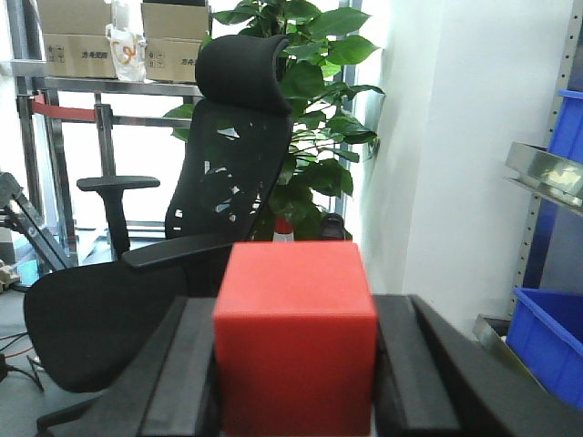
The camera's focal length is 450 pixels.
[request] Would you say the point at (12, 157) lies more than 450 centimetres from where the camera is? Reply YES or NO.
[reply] NO
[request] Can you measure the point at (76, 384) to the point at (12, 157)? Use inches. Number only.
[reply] 61.7
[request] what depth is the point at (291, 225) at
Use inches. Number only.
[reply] 64.6
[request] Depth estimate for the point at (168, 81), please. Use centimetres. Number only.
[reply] 177.8
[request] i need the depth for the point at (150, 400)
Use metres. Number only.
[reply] 0.071
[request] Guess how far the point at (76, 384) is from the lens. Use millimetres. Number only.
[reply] 903
